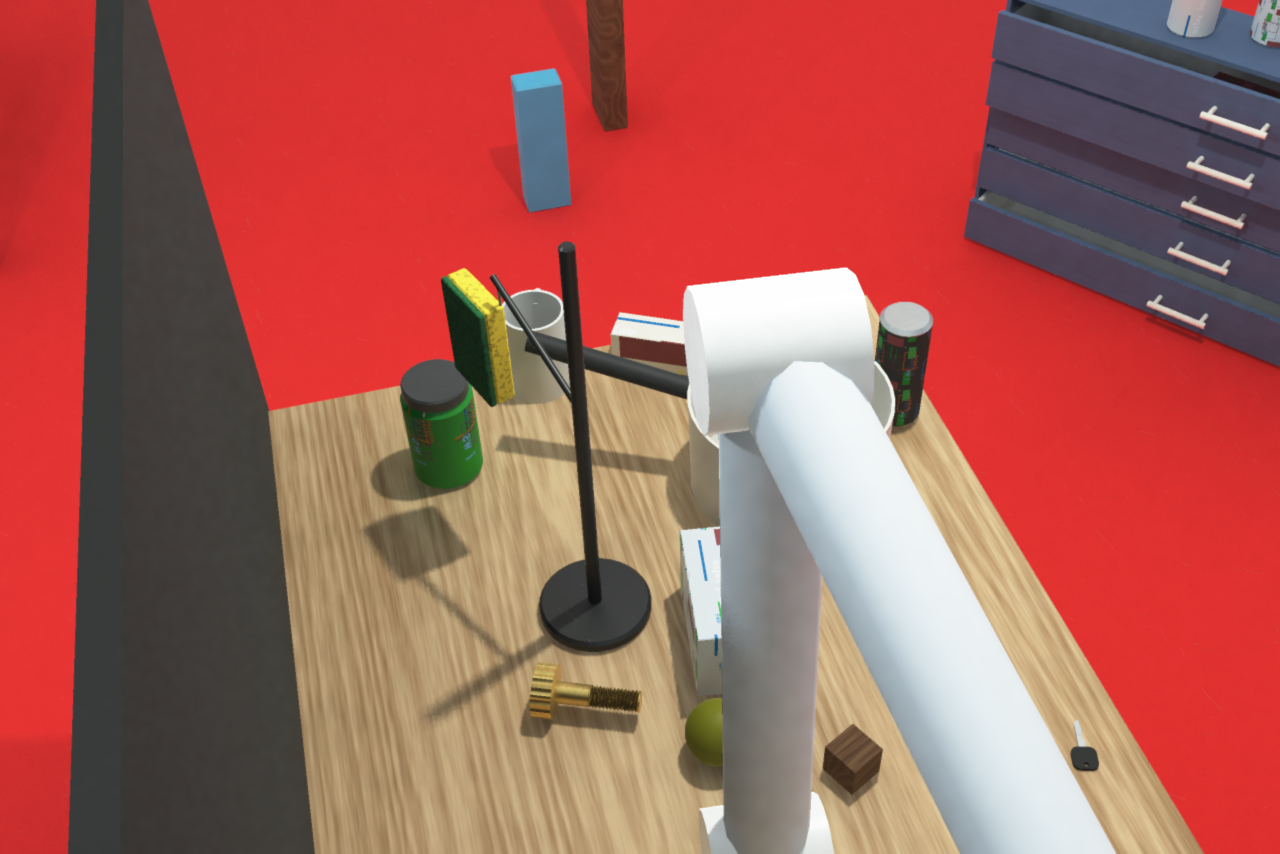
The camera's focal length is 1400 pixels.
dist the sponge seen at (478, 337) to the jar seen at (441, 424)? -> 19 centimeters
Could you tell me the width of the jar seen at (441, 424)? -> 7 centimeters
What is the length of the jar seen at (441, 424) at its widest or tallest, whichever is longer? -> 13 centimeters
Identify the one closer to the camera: the bolt seen at (574, 694) or the mug seen at (528, 365). -> The bolt
Estimate, in the real 3D scene, the distance from the mug seen at (528, 365) to the bolt seen at (574, 694). -> 41 centimeters
